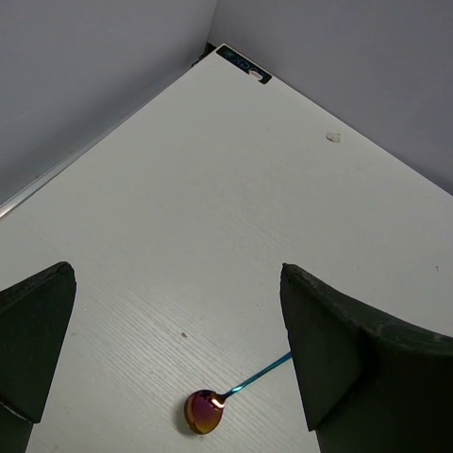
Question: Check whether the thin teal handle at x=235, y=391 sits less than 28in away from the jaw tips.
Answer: yep

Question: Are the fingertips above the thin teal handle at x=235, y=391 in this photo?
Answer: yep

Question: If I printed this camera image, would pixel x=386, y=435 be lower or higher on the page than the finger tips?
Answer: lower

